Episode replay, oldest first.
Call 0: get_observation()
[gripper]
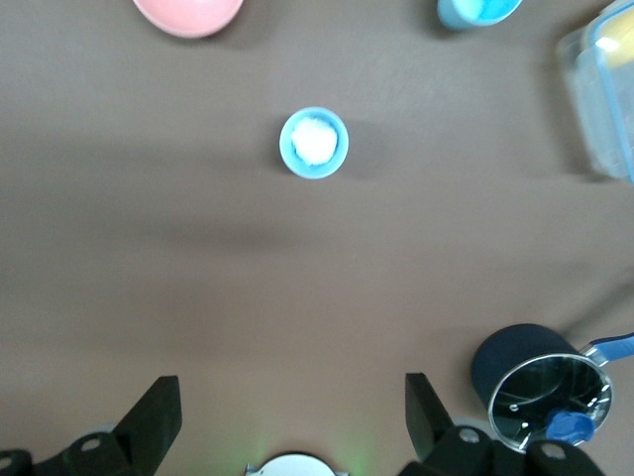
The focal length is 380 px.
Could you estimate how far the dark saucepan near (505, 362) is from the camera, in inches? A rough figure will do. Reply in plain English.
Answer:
Looks like 21 inches.
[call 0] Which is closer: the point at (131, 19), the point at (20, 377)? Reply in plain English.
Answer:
The point at (131, 19), by the look of it.
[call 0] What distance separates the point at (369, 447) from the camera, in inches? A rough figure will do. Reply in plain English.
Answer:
The depth is 26 inches.
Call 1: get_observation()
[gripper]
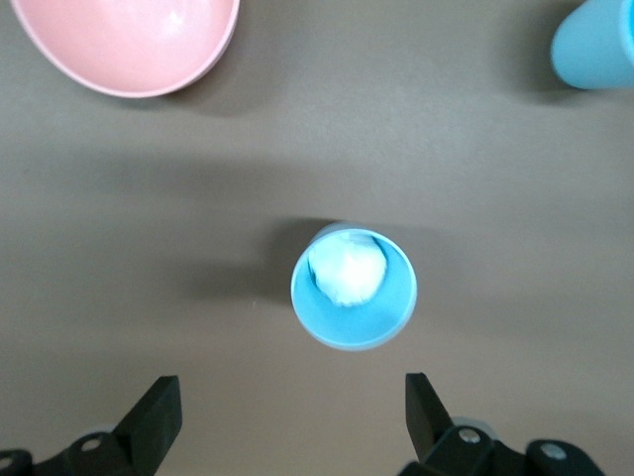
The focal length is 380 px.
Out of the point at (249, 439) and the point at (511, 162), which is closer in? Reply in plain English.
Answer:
The point at (511, 162) is closest.
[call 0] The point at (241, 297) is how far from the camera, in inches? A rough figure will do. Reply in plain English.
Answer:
Around 23 inches.
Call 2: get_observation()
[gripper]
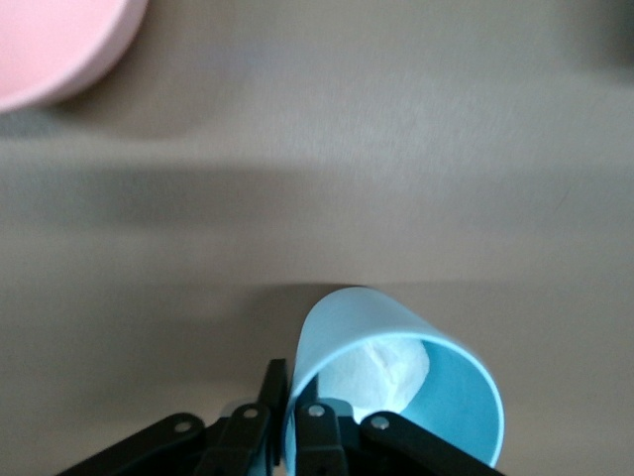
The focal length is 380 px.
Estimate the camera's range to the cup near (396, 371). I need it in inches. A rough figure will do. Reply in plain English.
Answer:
It's about 7 inches away.
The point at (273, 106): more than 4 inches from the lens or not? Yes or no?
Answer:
yes
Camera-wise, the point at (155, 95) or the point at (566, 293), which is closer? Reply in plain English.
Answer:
The point at (155, 95), by the look of it.
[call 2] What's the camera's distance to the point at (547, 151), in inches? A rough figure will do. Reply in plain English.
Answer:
7 inches, roughly.
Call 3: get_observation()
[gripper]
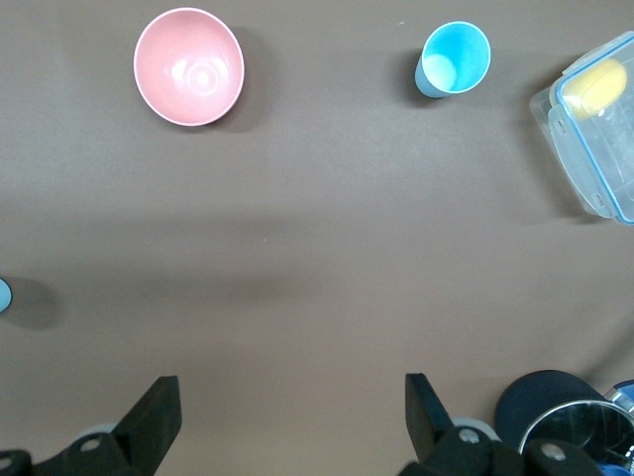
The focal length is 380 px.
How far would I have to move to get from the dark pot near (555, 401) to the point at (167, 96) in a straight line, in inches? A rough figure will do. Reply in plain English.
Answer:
Somewhere around 25 inches.
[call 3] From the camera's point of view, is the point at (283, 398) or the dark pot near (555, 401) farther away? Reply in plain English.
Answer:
I think the point at (283, 398).
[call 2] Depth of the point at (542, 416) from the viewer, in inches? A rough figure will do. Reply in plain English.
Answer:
It's roughly 9 inches from the lens.
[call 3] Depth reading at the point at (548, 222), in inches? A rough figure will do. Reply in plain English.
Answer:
It's about 21 inches away.
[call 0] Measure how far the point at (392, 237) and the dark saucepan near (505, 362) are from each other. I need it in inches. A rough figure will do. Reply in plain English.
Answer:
It's about 9 inches.
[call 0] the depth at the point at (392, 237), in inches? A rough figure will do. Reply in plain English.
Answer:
Roughly 21 inches.
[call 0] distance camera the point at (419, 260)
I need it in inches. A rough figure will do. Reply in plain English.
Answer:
That's 22 inches.
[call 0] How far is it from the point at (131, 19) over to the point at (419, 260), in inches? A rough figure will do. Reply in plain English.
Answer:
Around 19 inches.
